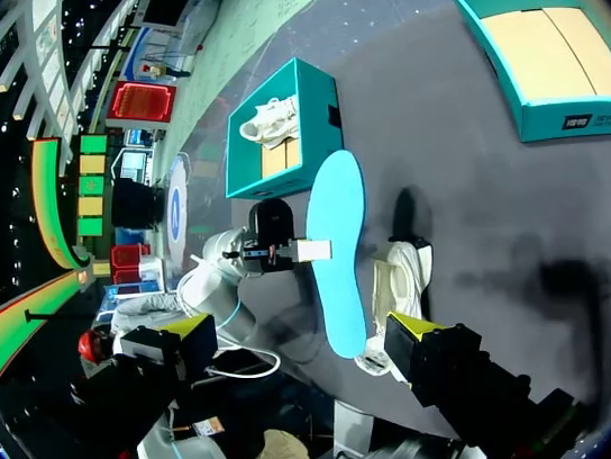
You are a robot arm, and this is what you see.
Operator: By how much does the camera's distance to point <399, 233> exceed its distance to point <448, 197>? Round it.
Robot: The additional distance from the camera to point <399, 233>, beyond point <448, 197>, is 3 inches.
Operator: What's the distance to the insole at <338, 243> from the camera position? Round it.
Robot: The range from the camera to the insole at <338, 243> is 11 inches.
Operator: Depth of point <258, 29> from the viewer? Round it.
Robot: Measured from the camera, point <258, 29> is 94 inches away.
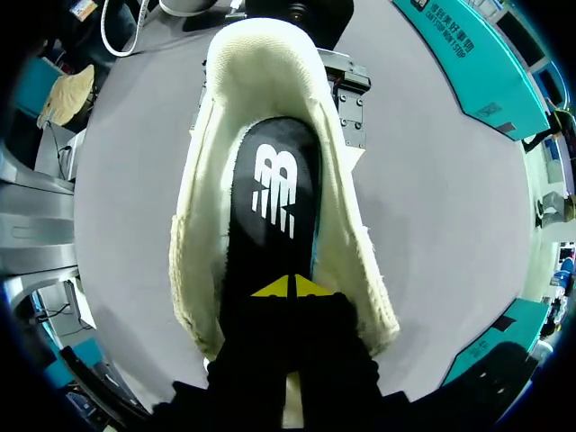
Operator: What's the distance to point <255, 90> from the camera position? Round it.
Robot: The range from the camera to point <255, 90> is 3 inches.
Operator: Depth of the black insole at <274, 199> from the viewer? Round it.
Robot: Measured from the camera, the black insole at <274, 199> is 5 inches away.
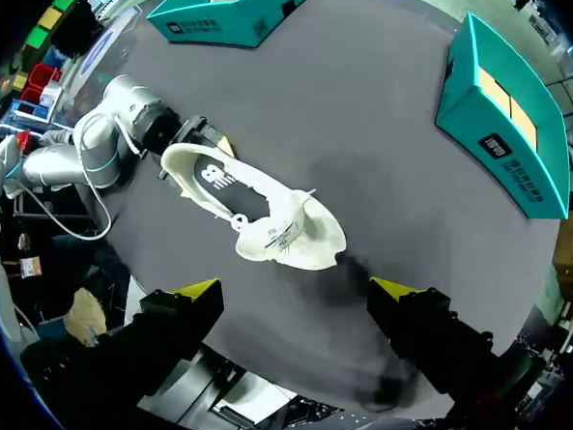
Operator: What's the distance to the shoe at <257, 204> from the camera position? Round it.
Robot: The range from the camera to the shoe at <257, 204> is 12 inches.
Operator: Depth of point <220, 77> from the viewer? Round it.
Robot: Measured from the camera, point <220, 77> is 14 inches away.
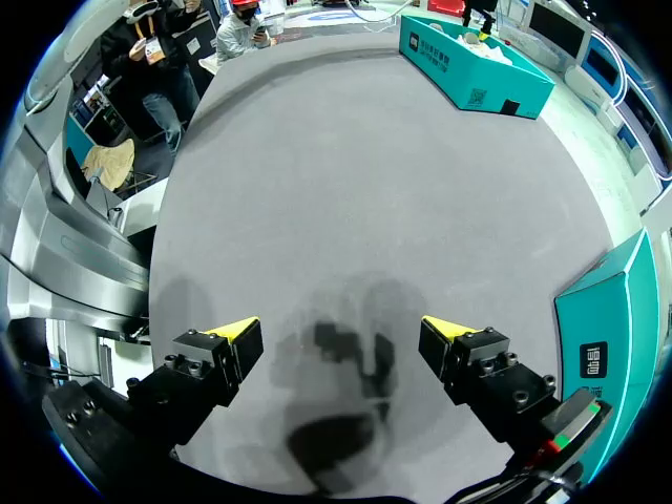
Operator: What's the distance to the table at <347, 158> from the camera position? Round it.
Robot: The range from the camera to the table at <347, 158> is 13 inches.
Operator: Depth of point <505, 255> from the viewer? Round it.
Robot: Measured from the camera, point <505, 255> is 10 inches away.
